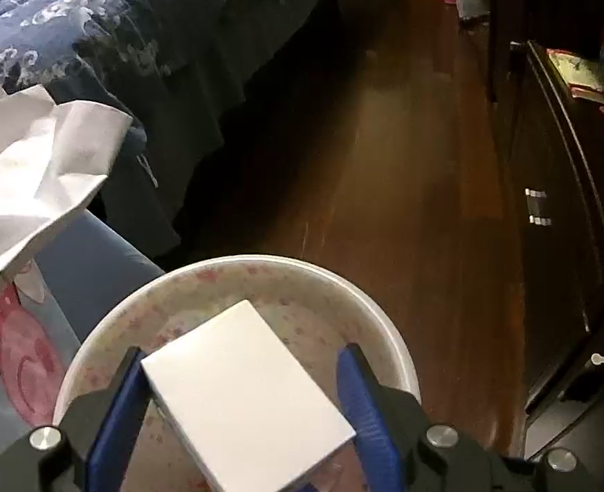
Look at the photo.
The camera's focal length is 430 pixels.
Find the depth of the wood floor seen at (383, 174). Approximately 1008 millimeters.
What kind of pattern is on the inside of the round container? It has a mottled pattern of reddish-pink marks on a pale background.
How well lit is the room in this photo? Dim, with dark shadowy areas
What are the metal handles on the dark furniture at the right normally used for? They are used for pulling open doors or drawers.
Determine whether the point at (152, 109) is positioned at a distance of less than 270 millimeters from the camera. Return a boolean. False
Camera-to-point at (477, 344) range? Approximately 669 millimeters.
